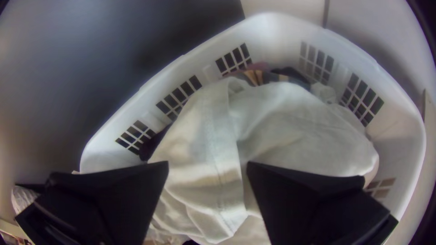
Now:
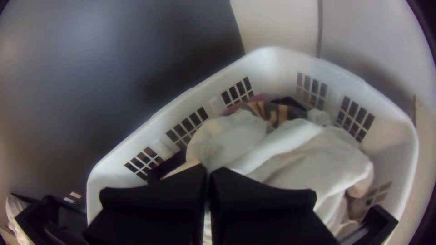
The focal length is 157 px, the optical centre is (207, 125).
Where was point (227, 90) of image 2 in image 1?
[222, 56]
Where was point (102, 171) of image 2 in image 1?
[94, 148]
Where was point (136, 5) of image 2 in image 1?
out of view
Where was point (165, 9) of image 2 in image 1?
out of view
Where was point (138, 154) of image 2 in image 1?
[128, 129]
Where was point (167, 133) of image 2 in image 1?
[157, 105]
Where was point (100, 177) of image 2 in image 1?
[92, 155]
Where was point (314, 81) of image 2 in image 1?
[319, 52]
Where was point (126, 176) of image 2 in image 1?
[118, 152]
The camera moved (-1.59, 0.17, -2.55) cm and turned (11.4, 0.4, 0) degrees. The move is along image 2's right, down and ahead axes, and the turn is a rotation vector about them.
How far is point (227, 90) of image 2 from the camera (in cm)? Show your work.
In image 1: (222, 56)
Lens distortion: too large to triangulate
Depth ≈ 34.0 cm
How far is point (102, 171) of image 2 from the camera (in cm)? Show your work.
In image 1: (94, 148)
Lens distortion: too large to triangulate
Depth ≈ 29.6 cm
